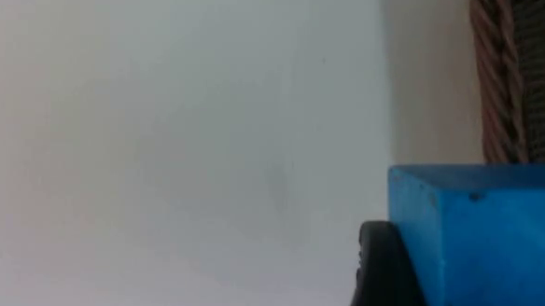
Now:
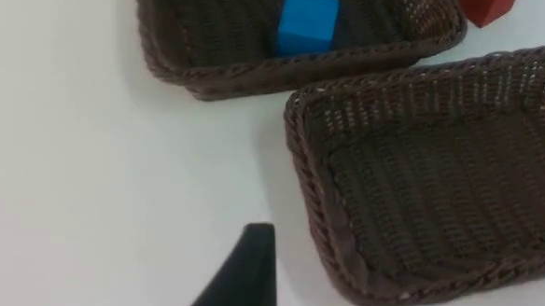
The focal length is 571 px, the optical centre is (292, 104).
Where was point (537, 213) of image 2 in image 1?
out of view
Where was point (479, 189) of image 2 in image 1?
out of view
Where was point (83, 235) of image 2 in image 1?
[92, 67]
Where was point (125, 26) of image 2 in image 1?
out of view
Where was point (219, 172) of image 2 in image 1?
[319, 2]
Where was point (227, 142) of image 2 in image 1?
out of view
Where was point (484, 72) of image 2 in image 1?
out of view
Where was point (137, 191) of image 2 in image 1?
[184, 10]
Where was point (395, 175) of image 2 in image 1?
out of view
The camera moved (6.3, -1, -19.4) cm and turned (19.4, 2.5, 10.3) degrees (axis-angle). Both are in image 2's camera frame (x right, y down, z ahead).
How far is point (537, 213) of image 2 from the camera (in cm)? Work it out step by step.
Same point in image 1: out of view, so can't triangulate
Depth by eye ≈ 47.6 cm
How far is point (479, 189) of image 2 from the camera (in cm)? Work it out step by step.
Same point in image 1: out of view, so can't triangulate
Depth by eye ≈ 48.6 cm
